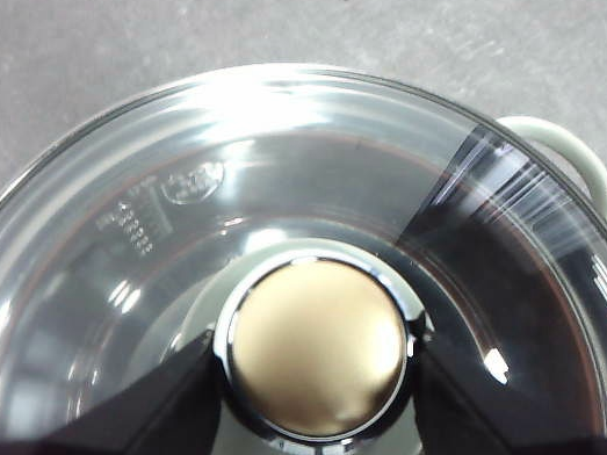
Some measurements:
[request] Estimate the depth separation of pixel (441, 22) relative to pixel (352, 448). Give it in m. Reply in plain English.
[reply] Around 0.305 m deeper.
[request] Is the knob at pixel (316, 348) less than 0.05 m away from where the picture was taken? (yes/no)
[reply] No.
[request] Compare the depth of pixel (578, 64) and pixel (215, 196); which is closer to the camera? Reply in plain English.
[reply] Pixel (215, 196) is in front.
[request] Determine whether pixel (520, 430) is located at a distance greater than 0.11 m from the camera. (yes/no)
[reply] No.
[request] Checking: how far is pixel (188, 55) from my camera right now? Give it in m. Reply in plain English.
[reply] Depth: 0.386 m.
